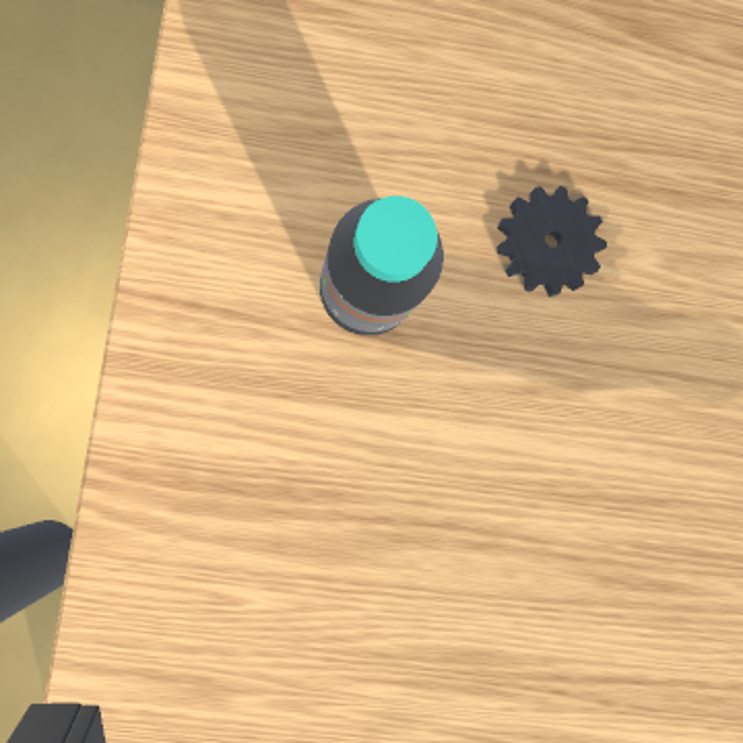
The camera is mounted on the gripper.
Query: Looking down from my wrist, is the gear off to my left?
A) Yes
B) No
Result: B
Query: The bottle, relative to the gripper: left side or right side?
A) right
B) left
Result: B
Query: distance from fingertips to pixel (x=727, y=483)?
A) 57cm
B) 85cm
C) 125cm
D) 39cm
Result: D
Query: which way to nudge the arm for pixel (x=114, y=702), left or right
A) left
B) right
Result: A
